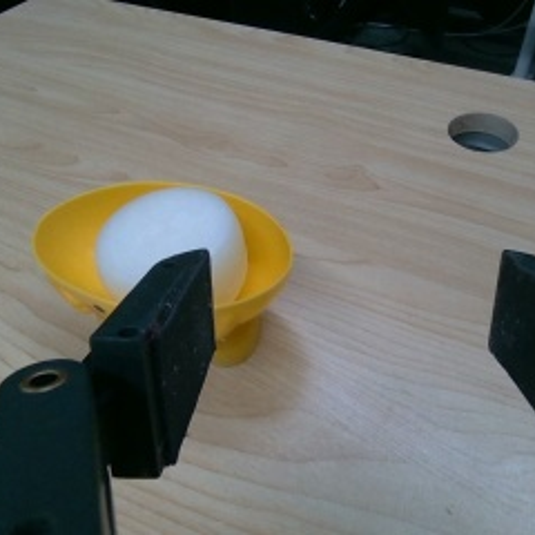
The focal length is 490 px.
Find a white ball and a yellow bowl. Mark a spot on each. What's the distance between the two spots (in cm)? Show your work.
White ball: pixel (177, 219), depth ~ 21.1 cm
Yellow bowl: pixel (72, 221), depth ~ 24.0 cm
Offset across the image ~ 6.1 cm
Depth offset = 24.0 - 21.1 = 2.9 cm
Distance = sqrt(offset across the image**2 + depth offset**2) = sqrt(6.1**2 + 2.9**2) = 6.8 cm
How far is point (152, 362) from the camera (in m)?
0.071
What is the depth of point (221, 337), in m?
0.212
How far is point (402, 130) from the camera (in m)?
0.359
